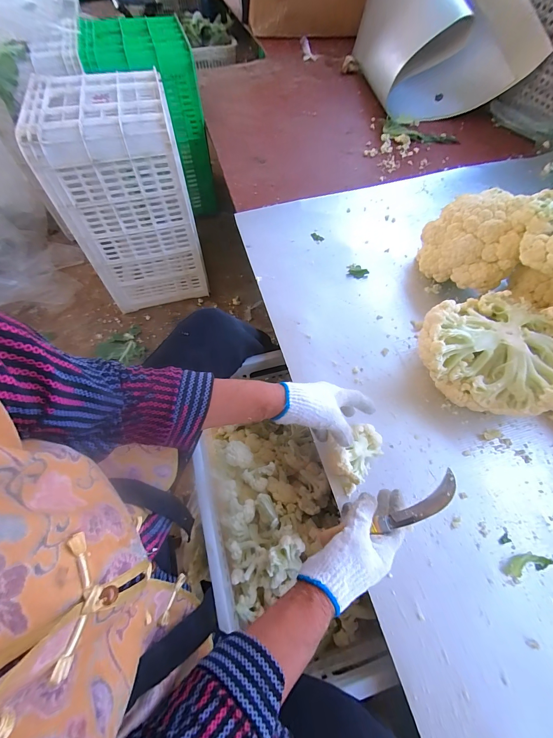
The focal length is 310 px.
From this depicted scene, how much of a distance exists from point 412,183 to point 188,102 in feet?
2.338

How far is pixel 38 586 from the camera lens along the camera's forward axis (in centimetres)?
16.1

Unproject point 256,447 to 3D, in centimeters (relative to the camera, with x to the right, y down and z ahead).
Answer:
(-4.1, 15.9, 62.6)

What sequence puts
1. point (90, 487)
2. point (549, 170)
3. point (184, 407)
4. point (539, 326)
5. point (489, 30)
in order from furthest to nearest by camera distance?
point (489, 30) > point (549, 170) > point (539, 326) > point (184, 407) > point (90, 487)

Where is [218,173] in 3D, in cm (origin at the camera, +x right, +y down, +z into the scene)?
(-25.4, -85.7, 134.5)

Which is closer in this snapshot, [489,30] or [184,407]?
[184,407]

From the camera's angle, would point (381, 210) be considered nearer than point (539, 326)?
No

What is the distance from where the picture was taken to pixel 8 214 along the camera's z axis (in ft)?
3.413

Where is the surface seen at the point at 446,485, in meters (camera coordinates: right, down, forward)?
(0.181, 0.124, 0.328)

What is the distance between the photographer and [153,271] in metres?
0.899

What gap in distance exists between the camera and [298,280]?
65.8 centimetres

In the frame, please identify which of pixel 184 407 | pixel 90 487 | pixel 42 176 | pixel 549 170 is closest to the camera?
pixel 90 487

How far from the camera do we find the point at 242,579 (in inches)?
19.49

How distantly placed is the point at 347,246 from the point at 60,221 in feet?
3.605

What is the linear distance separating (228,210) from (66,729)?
1401 mm

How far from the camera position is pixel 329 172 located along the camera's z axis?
0.862m

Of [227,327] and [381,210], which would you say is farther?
[381,210]

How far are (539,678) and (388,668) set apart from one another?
170 mm

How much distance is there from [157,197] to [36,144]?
228mm

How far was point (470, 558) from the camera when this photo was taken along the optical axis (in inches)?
16.46

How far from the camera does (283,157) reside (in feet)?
2.897

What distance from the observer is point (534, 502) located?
44.6 cm

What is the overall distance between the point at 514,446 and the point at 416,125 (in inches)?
39.88
